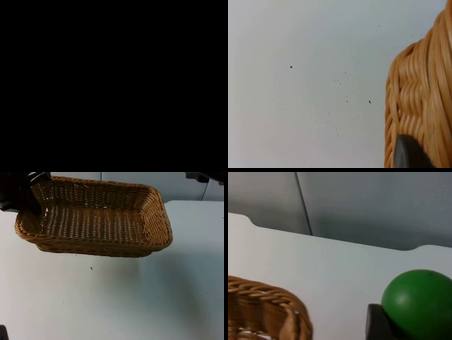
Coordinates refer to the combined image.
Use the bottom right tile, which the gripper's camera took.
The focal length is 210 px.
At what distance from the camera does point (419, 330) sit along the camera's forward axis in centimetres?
10.5

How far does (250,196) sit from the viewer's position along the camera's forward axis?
0.524 meters

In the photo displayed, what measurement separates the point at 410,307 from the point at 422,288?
12 millimetres

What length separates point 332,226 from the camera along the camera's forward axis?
0.513 m

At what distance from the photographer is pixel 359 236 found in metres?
0.517

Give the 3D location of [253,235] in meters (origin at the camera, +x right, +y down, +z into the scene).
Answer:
(-0.194, -0.059, 0.485)

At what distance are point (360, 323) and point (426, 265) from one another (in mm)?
176

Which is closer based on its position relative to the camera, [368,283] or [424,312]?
[424,312]

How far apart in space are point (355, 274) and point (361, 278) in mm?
16

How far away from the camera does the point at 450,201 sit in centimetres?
38.4

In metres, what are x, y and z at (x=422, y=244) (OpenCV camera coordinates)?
(0.188, -0.040, 0.489)

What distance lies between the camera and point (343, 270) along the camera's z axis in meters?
0.418

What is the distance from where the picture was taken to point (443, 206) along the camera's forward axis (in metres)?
0.396

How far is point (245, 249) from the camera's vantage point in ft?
1.511

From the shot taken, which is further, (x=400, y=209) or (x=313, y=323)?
(x=400, y=209)

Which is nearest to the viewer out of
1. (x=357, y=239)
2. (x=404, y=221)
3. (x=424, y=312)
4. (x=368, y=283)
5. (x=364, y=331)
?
(x=424, y=312)

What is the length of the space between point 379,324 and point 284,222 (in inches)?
19.94

